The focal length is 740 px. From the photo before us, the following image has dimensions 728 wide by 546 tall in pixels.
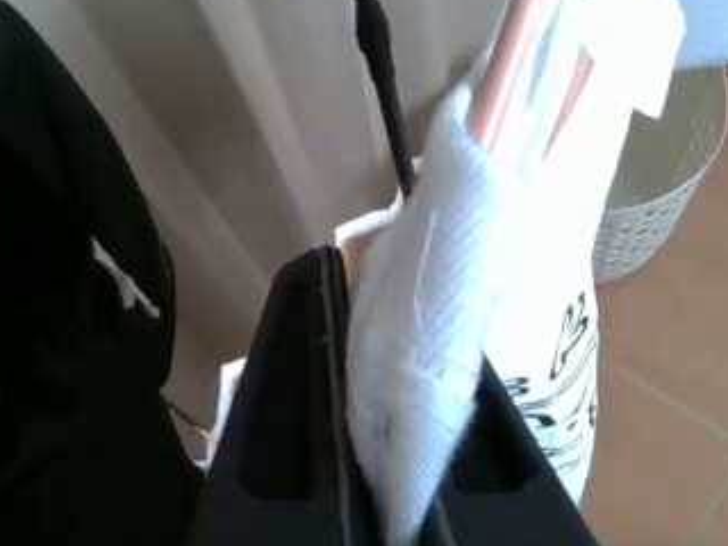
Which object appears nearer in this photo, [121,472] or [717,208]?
[121,472]

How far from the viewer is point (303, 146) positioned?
51.84 inches

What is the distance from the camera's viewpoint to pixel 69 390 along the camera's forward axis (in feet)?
1.675

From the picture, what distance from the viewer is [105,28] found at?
2.870ft

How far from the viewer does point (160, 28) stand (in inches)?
36.64

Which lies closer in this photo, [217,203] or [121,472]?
[121,472]

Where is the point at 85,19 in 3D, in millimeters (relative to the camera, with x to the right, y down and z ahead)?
(-324, -294, 848)

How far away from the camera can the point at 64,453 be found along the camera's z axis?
1.670ft

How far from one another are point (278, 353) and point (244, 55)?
1.016 metres

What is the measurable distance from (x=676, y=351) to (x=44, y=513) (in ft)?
3.713

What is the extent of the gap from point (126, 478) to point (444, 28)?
1123 millimetres

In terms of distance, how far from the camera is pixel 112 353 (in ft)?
1.850

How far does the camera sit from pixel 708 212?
1455mm

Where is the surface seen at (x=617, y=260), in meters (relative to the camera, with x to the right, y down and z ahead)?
(0.437, -0.020, 1.337)

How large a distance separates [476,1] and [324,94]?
41.6cm

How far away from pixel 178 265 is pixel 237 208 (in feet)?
0.462

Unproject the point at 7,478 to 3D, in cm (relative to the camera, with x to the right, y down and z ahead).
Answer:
(-23.6, 13.7, 46.7)

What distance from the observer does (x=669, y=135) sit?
139.3 centimetres

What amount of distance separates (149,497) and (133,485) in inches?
1.15

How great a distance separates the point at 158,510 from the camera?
61.9 cm

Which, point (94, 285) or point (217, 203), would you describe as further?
point (217, 203)
